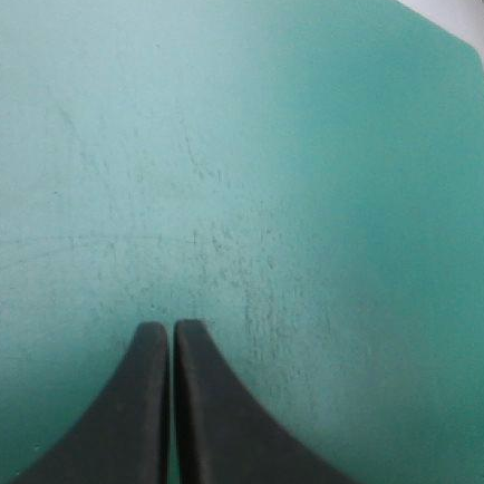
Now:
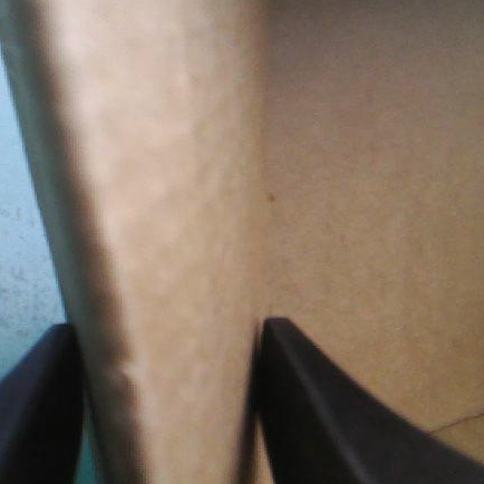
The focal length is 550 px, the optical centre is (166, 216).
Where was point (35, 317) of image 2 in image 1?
[241, 270]
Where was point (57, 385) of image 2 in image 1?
on the gripper
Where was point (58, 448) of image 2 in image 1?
on the gripper
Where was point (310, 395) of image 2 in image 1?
on the gripper
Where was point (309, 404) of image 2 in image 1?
on the gripper
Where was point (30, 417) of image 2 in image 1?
on the gripper
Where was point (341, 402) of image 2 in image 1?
on the gripper
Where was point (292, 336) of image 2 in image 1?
on the gripper
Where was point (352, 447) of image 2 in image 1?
on the gripper
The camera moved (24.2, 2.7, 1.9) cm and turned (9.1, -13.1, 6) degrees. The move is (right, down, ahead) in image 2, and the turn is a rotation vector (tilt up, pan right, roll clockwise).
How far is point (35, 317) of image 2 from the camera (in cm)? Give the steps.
Same point in image 1: (241, 270)
Lens distortion: small
Without the rotation = (241, 270) rotated by (-9.1, 13.1, -6) degrees = (391, 351)
Parallax in x = 391 − 35 = 356 px
Pixels from centre = 391 − 166 = 225 px
Depth = (focal length × move right − pixels from centre × move ahead) / parallax = (550 × 24.2 − 225 × 1.9) / 356 = (13310 − 427.5) / 356 = 12882.5 / 356 = 36.2 cm
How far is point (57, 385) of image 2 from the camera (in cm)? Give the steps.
Same point in image 1: it moves with the camera, so can't triangulate
Depth ≈ 9.4 cm
